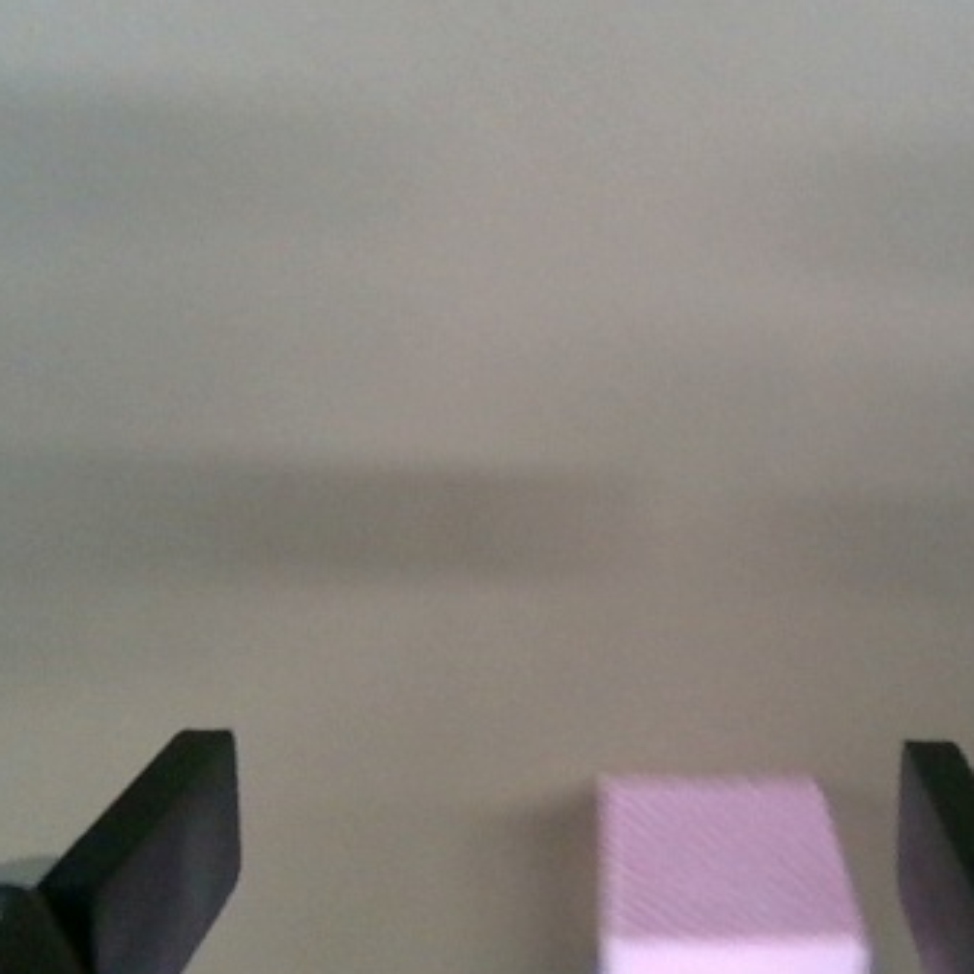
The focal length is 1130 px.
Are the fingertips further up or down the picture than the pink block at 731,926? Up
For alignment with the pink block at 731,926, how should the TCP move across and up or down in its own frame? Right: 3.1 centimeters; down: 7.2 centimeters
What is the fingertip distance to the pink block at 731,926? About 11.5 centimeters
